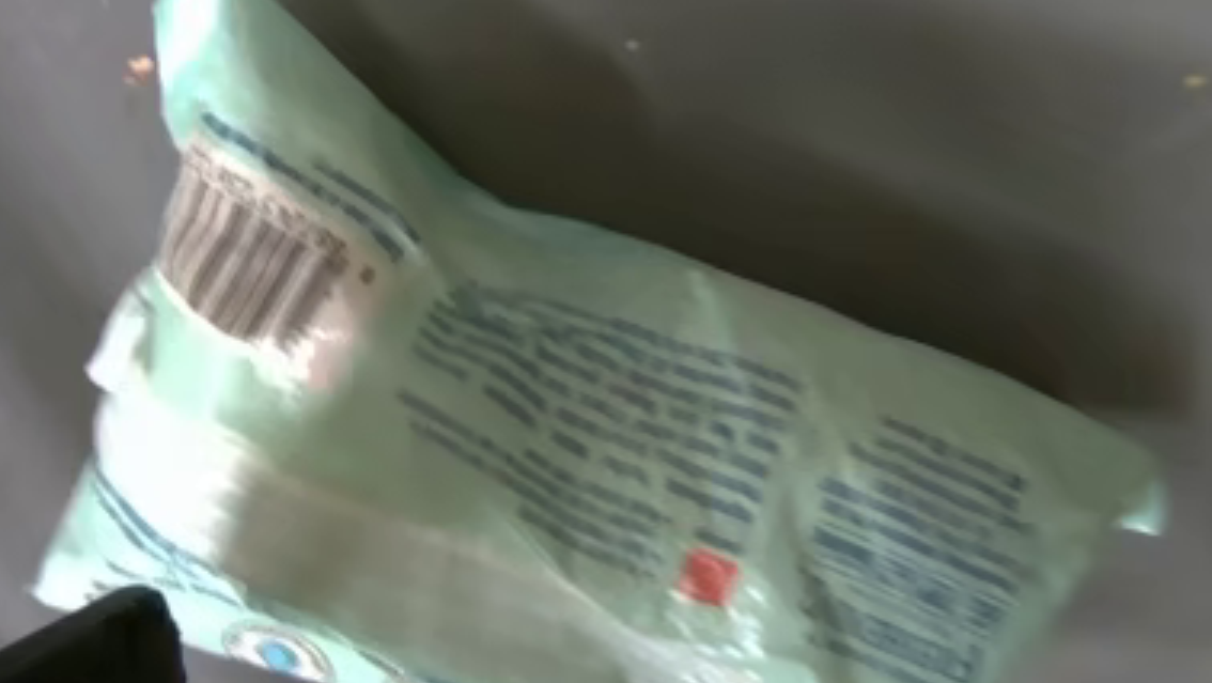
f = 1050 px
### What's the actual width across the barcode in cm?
About 1.9 cm

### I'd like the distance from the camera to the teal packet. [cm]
About 11.3 cm

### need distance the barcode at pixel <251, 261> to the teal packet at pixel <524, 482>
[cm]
About 3.7 cm

